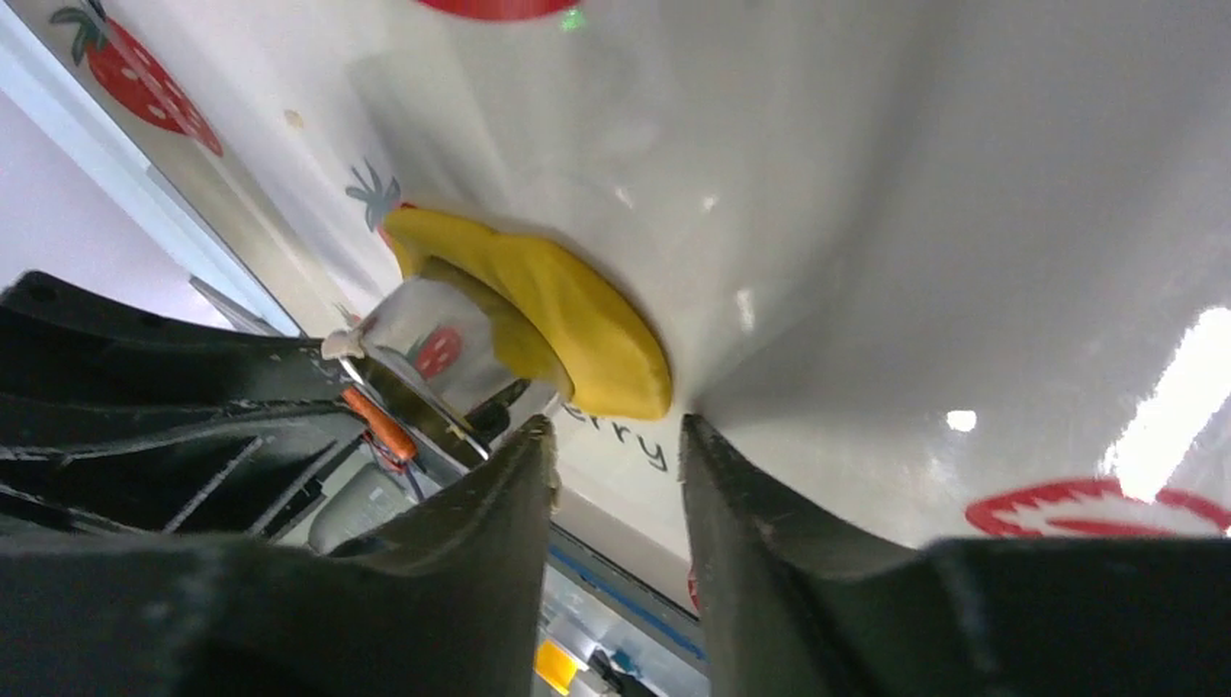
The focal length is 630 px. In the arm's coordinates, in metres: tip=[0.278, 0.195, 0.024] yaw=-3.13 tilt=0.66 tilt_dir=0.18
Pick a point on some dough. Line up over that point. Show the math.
Dough: at (574, 318)
Where the gripper would land: (631, 408)
Error right in the picture ≈ -0.015 m
Error up in the picture ≈ 0.025 m
Picture right, in the arm's axes = (cos(yaw), sin(yaw)) = (cos(-3.13), sin(-3.13)) = (-1.000, -0.012)
Picture up, in the arm's axes = (-sin(yaw), cos(yaw)) = (0.012, -1.000)
Move = error right × picture right + error up × picture up = -0.015 × (-1.000, -0.012) + 0.025 × (0.012, -1.000) = (0.015, -0.025) m
Goal = tip + move = (0.278, 0.195) + (0.015, -0.025) = (0.293, 0.170) m
Distance to move = √(0.015² + (-0.025)²) = 0.029 m
Lined up already (within 0.02 m)? 0.029 ≥ 0.02, so no
